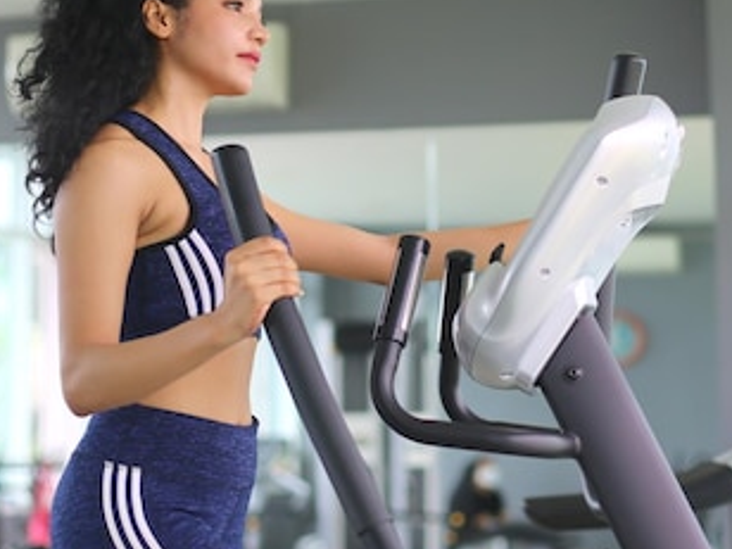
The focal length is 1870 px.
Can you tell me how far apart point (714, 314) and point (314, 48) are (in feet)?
5.36

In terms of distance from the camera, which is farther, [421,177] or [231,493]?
[421,177]

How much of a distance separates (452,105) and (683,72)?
77 centimetres

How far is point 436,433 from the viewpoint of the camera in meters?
1.43

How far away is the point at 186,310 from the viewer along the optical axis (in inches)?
72.1

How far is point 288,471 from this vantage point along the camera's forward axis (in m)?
6.32

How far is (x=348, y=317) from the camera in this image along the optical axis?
6149 millimetres

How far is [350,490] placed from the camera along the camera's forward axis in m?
1.37

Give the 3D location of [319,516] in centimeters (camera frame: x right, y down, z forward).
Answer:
(-15, 80, 623)

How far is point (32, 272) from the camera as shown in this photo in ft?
23.9

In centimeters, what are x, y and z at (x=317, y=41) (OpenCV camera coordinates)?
(-17, -79, 636)

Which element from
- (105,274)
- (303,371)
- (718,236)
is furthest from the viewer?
(718,236)

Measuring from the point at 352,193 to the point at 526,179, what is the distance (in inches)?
22.9

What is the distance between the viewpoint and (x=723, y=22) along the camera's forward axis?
227 inches

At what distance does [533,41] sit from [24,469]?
2.59m

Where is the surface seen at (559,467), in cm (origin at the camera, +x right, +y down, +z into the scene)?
(63, 63, 615)

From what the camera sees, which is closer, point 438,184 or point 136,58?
point 136,58

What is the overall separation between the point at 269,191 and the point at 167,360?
16.0 ft

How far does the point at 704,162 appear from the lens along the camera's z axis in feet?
19.5

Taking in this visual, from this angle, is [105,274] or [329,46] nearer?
[105,274]

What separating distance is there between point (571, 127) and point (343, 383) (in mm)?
1130

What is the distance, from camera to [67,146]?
1.84 m

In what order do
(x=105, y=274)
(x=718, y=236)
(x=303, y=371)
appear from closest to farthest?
1. (x=303, y=371)
2. (x=105, y=274)
3. (x=718, y=236)
